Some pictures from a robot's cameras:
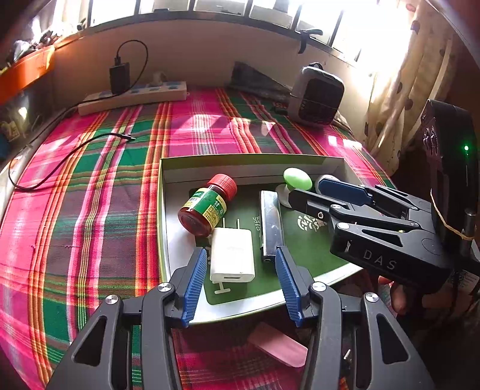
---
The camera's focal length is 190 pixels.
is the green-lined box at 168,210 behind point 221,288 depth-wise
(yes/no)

yes

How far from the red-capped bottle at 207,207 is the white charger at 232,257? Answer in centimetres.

4.4 centimeters

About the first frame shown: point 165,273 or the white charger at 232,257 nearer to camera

point 165,273

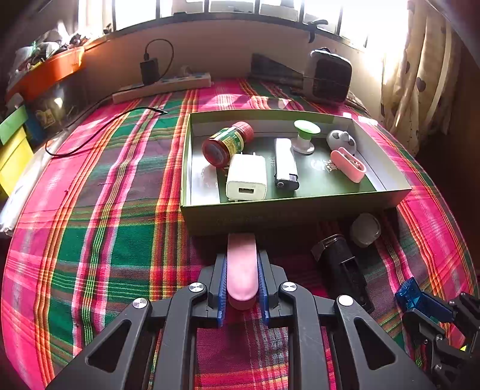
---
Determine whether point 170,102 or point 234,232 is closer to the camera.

point 234,232

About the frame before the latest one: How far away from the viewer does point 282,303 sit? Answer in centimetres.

10.5 centimeters

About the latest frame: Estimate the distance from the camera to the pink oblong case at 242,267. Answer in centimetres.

10.6 centimeters

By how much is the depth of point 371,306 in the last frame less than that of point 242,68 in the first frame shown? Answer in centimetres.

29.9 centimeters

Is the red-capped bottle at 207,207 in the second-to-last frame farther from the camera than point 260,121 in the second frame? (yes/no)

no

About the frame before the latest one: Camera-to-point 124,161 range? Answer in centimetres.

19.8 centimeters

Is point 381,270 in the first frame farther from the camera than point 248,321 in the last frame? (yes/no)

no

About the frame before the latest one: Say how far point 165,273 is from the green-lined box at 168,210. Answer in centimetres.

7.5 centimeters

